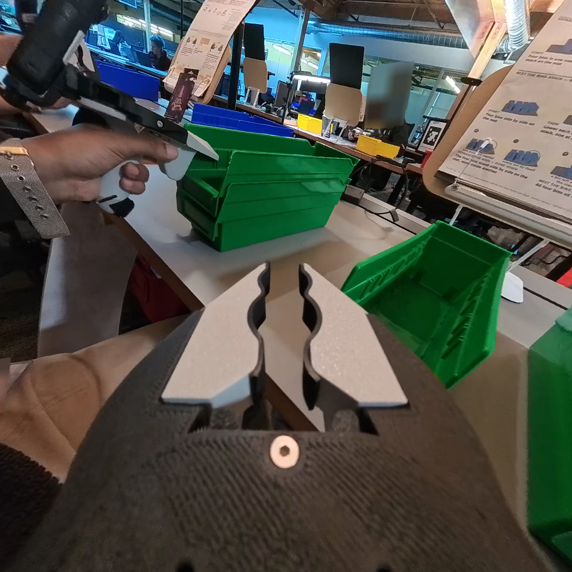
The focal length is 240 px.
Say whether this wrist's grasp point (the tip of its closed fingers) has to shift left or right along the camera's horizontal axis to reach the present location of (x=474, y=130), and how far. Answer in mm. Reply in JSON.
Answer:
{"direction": "right", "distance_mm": 342}

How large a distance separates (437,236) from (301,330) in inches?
11.08

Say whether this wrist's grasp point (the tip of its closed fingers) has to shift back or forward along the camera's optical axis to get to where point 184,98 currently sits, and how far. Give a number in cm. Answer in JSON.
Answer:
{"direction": "forward", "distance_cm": 80.3}

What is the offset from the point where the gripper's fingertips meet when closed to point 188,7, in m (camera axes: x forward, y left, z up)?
(4.609, 1.936, 5.521)

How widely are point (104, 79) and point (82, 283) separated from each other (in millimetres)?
1097

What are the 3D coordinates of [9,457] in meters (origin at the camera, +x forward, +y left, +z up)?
(0.160, 0.184, -0.114)

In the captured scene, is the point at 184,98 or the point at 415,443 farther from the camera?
the point at 184,98

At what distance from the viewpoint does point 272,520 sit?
0.041m

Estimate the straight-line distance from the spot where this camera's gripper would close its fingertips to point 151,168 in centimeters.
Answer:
53.7

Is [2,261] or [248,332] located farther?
[2,261]

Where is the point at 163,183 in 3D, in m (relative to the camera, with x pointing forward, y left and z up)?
(0.483, 0.247, 0.207)

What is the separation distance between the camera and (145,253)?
0.325 metres

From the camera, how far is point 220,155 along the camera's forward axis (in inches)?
13.58

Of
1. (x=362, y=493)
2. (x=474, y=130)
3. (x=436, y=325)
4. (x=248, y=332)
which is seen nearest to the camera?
(x=362, y=493)

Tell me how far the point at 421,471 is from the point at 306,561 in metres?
0.026

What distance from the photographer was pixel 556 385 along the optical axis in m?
0.237

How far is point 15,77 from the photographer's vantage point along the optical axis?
19.5cm

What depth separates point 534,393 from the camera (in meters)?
0.262

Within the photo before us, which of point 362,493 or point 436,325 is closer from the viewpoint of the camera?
point 362,493

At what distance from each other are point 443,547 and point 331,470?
0.064 ft

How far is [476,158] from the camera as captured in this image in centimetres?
43.1

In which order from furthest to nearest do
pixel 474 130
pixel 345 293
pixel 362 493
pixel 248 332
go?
pixel 474 130 → pixel 345 293 → pixel 248 332 → pixel 362 493

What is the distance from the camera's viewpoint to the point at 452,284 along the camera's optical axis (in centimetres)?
38.7

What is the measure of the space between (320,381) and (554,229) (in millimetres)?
520

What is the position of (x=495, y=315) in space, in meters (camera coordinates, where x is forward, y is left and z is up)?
(0.189, -0.166, -0.023)

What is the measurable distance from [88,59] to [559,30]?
1.073 metres

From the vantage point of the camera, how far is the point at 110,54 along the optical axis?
13.448 feet
